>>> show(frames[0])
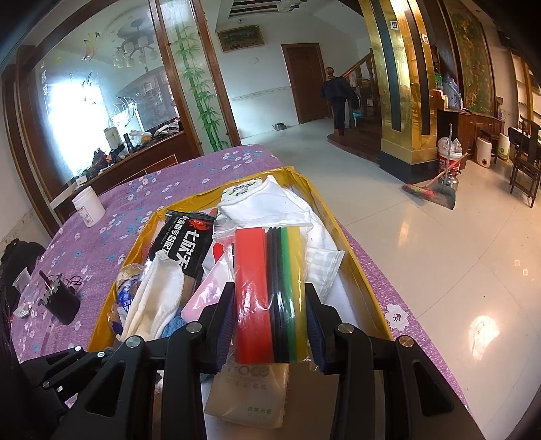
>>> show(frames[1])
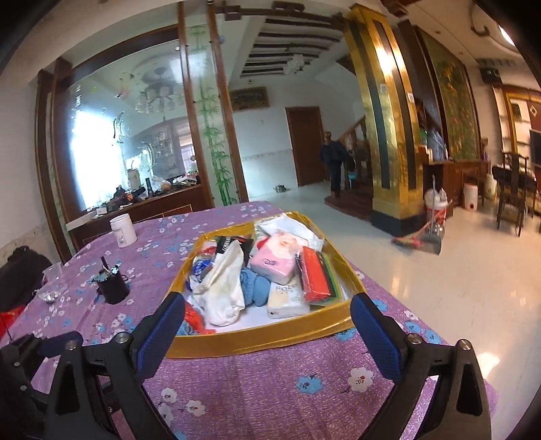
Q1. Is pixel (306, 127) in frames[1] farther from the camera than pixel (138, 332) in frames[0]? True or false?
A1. true

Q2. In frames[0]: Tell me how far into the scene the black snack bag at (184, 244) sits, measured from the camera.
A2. roughly 18.8cm

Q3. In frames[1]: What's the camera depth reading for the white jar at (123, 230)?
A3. roughly 61.9cm

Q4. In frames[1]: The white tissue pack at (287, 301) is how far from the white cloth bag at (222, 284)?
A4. roughly 8.6cm

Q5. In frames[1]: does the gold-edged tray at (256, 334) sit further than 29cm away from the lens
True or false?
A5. false

